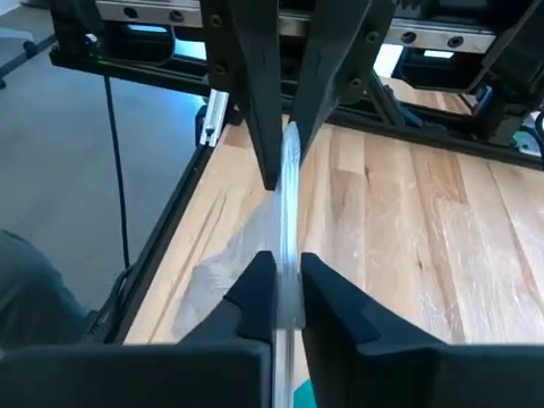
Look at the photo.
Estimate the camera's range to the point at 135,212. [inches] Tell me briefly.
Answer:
Around 51.1 in.
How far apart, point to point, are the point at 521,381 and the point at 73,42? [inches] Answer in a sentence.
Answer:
I get 24.3 in.
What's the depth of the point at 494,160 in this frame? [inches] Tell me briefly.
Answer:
Around 20.8 in.
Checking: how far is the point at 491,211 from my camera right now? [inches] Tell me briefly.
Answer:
Around 17.8 in.
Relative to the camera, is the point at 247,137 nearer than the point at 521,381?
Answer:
No.
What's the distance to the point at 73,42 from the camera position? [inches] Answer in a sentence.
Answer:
That's 20.0 in.
